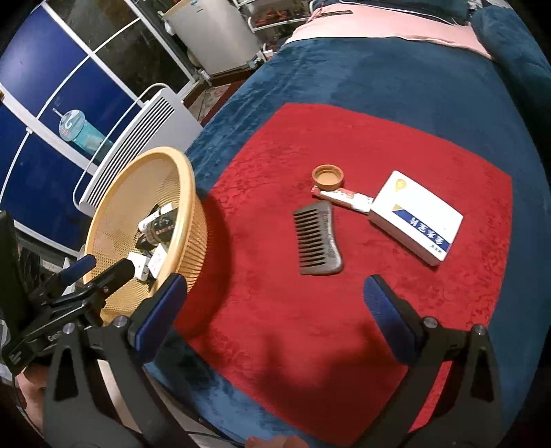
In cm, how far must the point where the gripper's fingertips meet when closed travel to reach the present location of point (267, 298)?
12.7

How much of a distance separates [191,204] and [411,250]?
0.820 feet

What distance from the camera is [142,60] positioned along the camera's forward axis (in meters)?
1.141

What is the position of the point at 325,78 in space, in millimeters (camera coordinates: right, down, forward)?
(119, -312, 382)

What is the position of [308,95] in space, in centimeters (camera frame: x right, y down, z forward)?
(7.4, -25.1, 37.0)

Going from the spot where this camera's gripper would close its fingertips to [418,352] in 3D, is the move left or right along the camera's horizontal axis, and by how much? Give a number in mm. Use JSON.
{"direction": "right", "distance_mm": 54}

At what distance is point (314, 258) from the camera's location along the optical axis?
24.3 centimetres

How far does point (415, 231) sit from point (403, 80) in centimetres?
36.1

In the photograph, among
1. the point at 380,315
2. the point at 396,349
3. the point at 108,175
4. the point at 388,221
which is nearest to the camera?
the point at 396,349

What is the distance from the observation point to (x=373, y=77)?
1.118 ft

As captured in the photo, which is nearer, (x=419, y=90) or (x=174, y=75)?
(x=419, y=90)

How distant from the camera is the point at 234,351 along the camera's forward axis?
0.723ft

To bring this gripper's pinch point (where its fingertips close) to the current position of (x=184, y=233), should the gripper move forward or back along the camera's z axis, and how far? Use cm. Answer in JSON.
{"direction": "forward", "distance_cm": 6.2}

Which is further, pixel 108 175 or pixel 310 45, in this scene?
pixel 108 175

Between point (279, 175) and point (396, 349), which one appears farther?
point (279, 175)

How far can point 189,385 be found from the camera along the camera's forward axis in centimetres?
22.0

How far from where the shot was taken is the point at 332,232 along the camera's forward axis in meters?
0.247

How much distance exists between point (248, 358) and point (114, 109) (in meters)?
1.791

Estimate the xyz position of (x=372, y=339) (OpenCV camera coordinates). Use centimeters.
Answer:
(10.9, 13.0, 18.3)

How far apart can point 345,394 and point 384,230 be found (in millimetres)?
198

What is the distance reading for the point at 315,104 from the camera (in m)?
0.348

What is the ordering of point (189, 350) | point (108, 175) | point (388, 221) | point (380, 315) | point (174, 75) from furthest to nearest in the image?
point (174, 75) > point (108, 175) > point (189, 350) > point (388, 221) > point (380, 315)

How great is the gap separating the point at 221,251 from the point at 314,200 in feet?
0.474

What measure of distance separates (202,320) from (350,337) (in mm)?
188

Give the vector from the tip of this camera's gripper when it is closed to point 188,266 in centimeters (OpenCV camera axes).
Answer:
(-9.2, 1.5, 8.9)

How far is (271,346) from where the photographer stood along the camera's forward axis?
21.4cm

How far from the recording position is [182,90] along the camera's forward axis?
1.610 m
